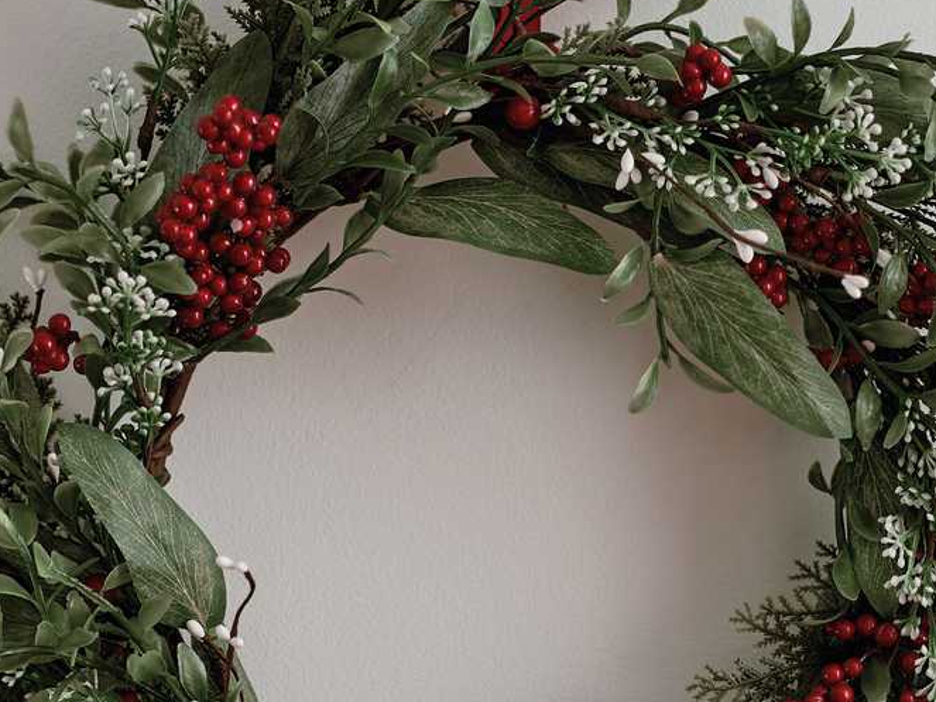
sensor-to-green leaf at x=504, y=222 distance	85.9 cm
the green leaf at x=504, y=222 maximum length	6.3 cm
